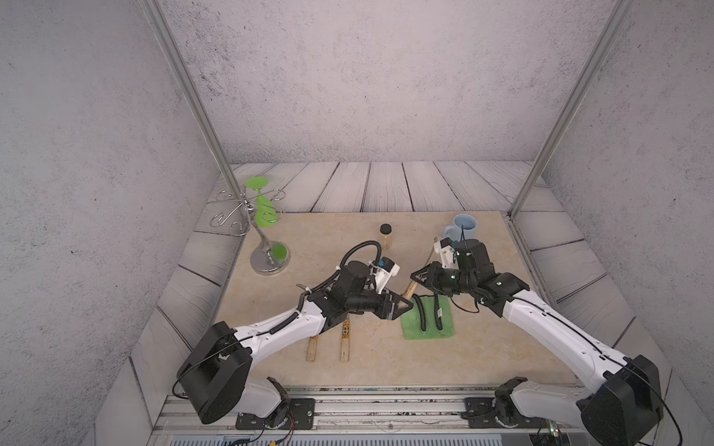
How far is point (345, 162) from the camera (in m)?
1.085
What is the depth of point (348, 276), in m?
0.618
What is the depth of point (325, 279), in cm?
66.1
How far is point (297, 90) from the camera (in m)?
0.884
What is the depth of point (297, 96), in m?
0.899
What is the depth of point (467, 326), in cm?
90.6
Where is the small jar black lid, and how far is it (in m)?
(385, 228), 1.055 m
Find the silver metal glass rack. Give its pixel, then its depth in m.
(268, 257), 1.070 m
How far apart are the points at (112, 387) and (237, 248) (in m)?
0.633
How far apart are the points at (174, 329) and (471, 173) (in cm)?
114.4
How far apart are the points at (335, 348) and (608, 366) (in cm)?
65.2
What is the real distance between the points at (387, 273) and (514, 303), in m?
0.295
